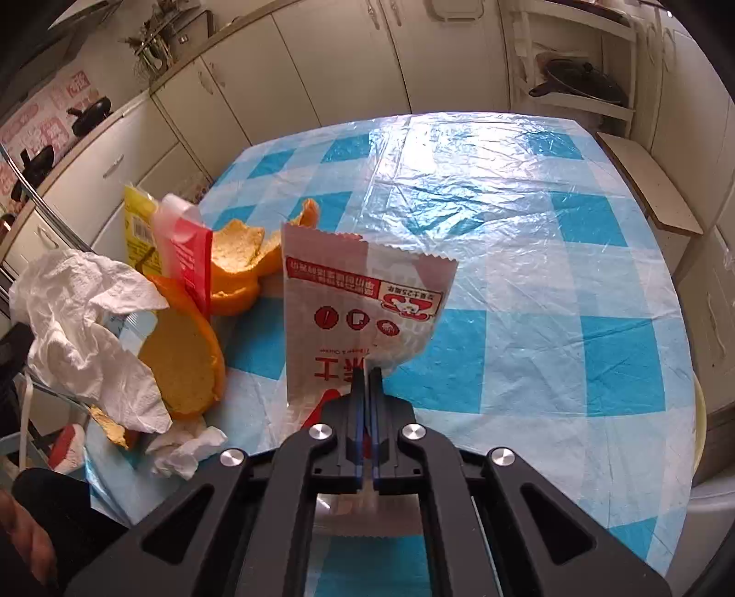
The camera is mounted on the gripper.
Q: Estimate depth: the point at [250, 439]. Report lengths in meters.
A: 0.138
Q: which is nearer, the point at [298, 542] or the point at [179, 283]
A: point at [298, 542]
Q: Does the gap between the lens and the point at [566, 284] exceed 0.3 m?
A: no
